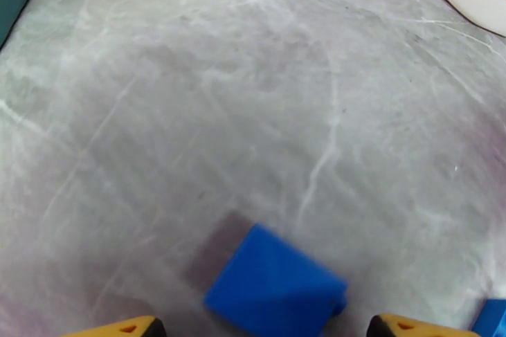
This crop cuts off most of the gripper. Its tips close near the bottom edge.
Input: gripper-frame offset to the small blue studded plastic brick seen at <277, 295>?
Output: right 0.0 centimeters / up 1.4 centimeters / forward 0.5 centimeters
